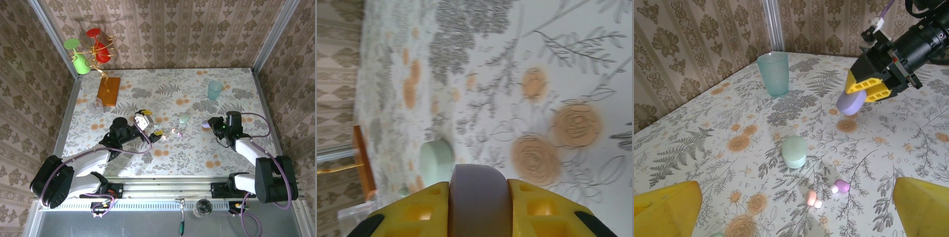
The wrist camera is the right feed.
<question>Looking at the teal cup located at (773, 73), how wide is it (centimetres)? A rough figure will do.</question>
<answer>7 cm.</answer>
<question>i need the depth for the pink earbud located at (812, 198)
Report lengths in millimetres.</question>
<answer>260 mm.</answer>
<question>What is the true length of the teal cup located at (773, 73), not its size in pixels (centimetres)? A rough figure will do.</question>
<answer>11 cm.</answer>
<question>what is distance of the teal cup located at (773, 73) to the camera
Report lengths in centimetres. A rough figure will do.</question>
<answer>46 cm.</answer>
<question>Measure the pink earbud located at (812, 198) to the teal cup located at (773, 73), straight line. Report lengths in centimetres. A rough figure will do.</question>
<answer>30 cm.</answer>
